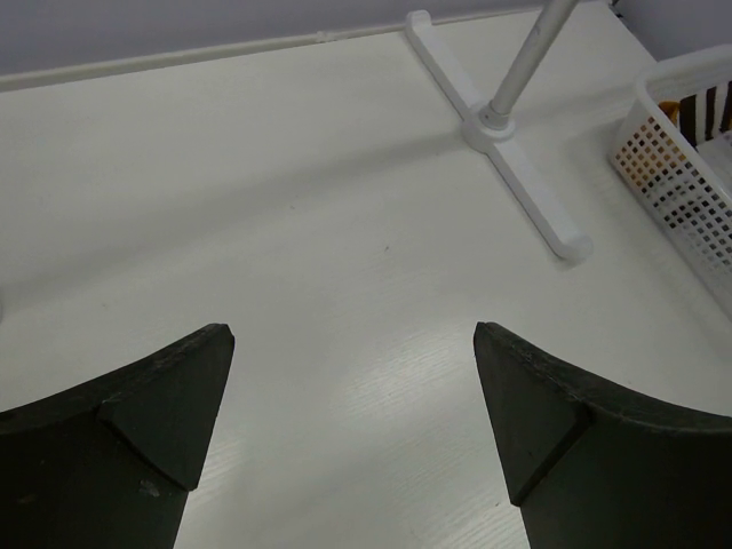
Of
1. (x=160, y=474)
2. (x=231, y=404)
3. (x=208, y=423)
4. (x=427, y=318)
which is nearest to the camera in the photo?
(x=160, y=474)

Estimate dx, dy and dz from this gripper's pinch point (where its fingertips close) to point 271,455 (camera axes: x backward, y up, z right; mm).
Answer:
(-192, -118, -69)

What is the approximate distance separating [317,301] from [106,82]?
0.311 metres

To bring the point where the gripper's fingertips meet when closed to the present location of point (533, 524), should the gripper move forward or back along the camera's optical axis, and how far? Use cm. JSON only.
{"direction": "back", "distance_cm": 4.8}

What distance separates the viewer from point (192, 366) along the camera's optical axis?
11.9 centimetres

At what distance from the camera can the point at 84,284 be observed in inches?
14.24

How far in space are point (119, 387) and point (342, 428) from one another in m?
0.289

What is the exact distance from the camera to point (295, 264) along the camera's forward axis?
0.411 m

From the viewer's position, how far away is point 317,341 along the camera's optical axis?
0.386 meters

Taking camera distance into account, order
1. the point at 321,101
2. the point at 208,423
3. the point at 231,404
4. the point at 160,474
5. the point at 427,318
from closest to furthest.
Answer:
the point at 160,474 → the point at 208,423 → the point at 231,404 → the point at 427,318 → the point at 321,101

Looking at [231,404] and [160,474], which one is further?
[231,404]

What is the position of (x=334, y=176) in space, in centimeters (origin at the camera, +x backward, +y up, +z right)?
(-46.1, 10.7, -3.6)

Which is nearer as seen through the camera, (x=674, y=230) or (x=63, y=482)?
(x=63, y=482)

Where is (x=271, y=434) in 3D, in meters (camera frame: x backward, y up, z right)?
(-0.348, -0.119, -0.076)

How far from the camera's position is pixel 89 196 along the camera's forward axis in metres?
0.394

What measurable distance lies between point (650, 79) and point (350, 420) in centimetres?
47.8

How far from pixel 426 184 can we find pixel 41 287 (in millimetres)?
365

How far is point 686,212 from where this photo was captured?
0.487 meters

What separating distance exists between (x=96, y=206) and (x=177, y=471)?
0.359 meters

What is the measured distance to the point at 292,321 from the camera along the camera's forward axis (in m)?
0.388

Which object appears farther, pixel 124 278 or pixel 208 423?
pixel 124 278

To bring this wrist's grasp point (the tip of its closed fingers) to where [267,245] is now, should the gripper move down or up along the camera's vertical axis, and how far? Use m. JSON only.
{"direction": "up", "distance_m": 0.049}

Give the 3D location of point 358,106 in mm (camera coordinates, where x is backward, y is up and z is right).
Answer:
(-507, 198, -12)

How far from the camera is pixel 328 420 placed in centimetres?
36.1

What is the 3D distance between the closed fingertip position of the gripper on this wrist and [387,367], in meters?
0.249

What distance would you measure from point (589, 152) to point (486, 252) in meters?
0.229

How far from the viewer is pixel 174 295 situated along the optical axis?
0.375 m
